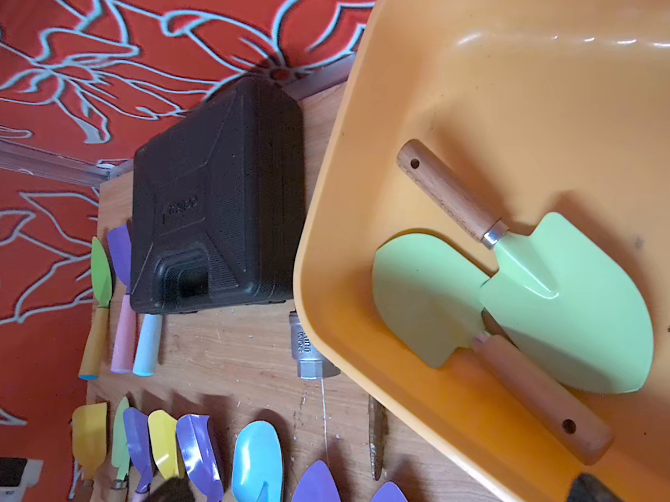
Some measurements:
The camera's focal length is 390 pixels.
<question>If this photo were rotated 90 degrees clockwise, would the black tool case at (216, 229) end up nearer the bottom or top?
[A] top
[B] bottom</question>
<answer>[A]</answer>
<question>If you flipped this picture across its vertical axis, on which side of the wooden handle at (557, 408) would the blade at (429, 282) be: left or right?
[A] right
[B] left</question>
<answer>[A]</answer>
<question>Which direction, left or right, would the wooden handle travel in this view if relocated farther from the gripper on the same side?
[A] right
[B] left</question>
<answer>[A]</answer>
<question>Which of the blade or the wooden handle survives longer if the picture is cropped upward from its bottom?
[A] the wooden handle
[B] the blade</question>
<answer>[B]</answer>
